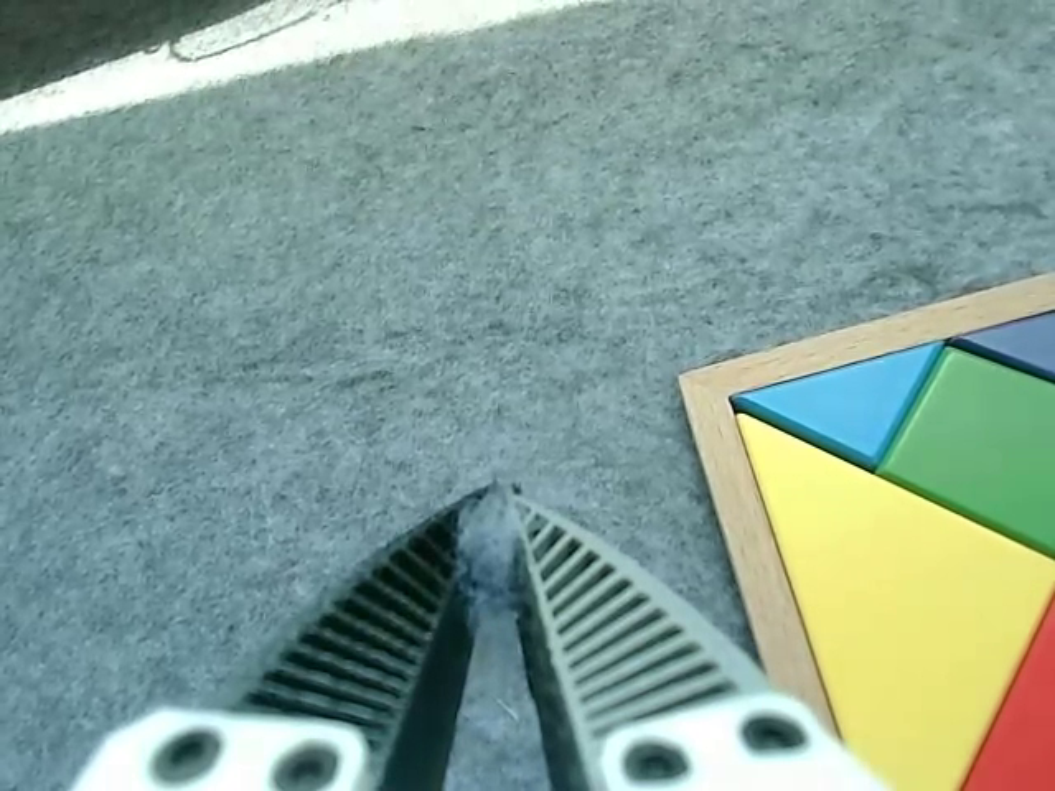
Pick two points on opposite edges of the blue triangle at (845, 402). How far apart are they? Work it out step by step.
Real size ≈ 2.3 cm
Edge pixels: (836, 369), (862, 465)
Size in pixels = sqrt((862 - 836)^2 + (465 - 369)^2) = 99 px
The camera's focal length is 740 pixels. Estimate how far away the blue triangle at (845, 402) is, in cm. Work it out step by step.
Distance = focal length * real size / size in pixels = 740 * 2.3 / 99 = 17.2 cm
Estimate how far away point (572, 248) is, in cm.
21.9
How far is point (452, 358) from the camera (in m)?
0.21
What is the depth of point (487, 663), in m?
0.17
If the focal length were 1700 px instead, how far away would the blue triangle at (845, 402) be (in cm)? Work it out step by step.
Distance = focal length * real size / size in pixels = 1700 * 2.3 / 99 = 39.5 cm
